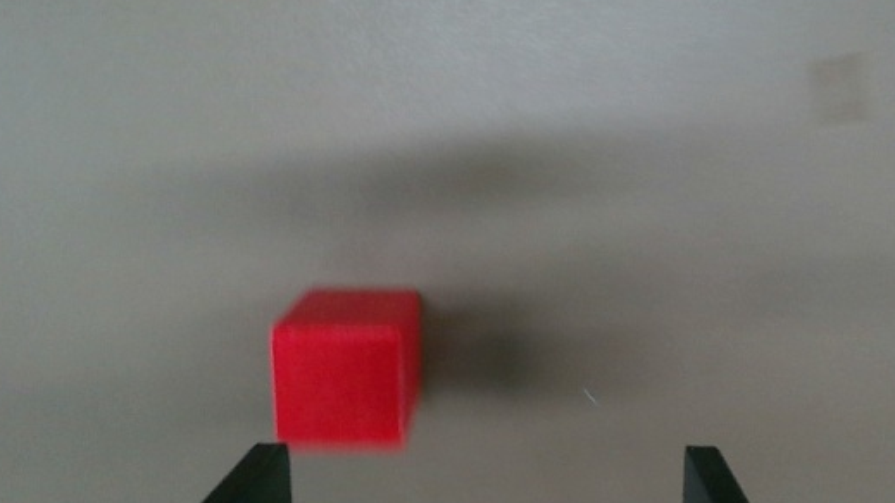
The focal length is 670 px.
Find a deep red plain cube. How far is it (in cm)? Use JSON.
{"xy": [344, 343], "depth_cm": 24.1}
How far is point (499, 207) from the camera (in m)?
0.287
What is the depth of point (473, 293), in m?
0.294
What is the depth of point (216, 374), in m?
0.296
